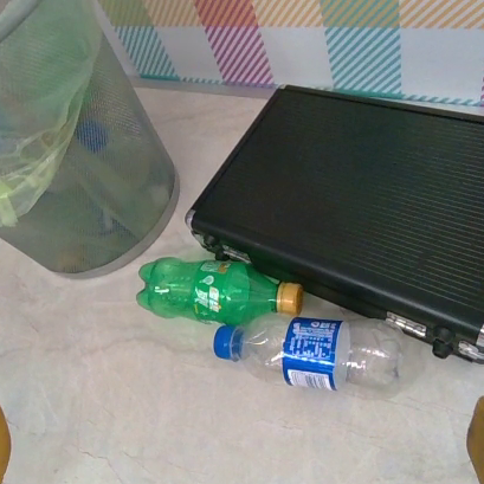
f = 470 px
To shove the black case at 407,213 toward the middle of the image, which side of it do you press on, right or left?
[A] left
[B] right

[B]

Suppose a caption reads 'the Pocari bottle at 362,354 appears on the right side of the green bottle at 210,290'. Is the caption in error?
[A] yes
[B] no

[B]

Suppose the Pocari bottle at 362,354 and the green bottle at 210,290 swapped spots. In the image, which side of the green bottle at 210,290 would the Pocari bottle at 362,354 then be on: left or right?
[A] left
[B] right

[A]

